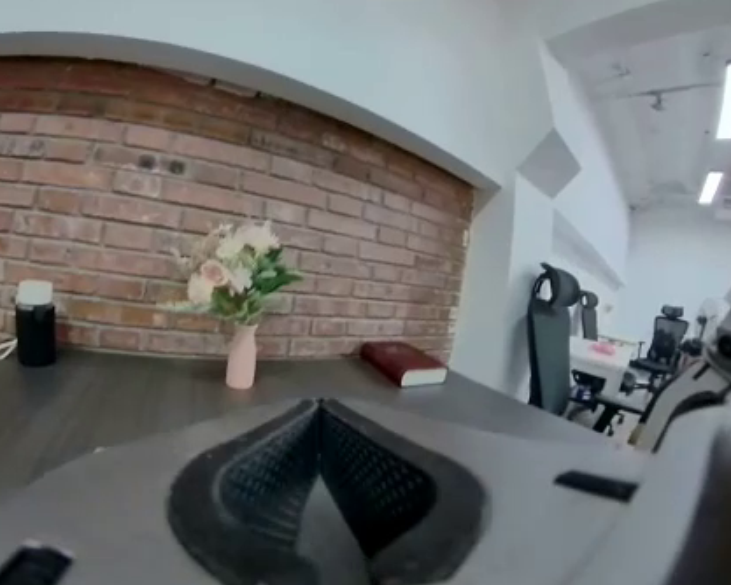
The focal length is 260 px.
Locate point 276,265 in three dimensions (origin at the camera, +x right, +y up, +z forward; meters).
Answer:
(-0.175, 0.053, 0.497)

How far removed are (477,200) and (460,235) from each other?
17.9cm

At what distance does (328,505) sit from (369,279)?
0.624 metres

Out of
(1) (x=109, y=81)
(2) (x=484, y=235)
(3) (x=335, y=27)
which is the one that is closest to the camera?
(1) (x=109, y=81)

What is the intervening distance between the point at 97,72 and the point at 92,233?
40.4 cm

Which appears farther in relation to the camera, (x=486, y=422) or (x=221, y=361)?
(x=221, y=361)

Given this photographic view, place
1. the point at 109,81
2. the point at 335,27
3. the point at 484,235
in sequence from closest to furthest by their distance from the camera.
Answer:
the point at 109,81 < the point at 335,27 < the point at 484,235

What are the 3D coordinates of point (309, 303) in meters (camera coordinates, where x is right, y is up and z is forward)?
(-0.152, -0.033, 0.712)

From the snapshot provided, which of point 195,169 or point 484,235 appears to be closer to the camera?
point 195,169

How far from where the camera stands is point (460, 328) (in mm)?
1100

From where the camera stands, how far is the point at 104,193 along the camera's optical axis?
37.6 cm

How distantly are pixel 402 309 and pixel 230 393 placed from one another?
0.616 m

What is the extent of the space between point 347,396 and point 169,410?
0.347 metres

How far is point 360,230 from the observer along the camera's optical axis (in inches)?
30.39

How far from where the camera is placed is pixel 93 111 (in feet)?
1.028

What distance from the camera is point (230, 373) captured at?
0.475 m

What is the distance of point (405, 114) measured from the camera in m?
0.640

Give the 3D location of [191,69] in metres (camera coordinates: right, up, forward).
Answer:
(-0.366, 0.499, 0.382)

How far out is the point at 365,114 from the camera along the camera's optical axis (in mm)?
597

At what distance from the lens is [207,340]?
0.567m

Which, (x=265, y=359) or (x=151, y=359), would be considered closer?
(x=151, y=359)

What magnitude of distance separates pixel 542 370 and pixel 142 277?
121.9 cm

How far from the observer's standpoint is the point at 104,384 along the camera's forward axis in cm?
32.2
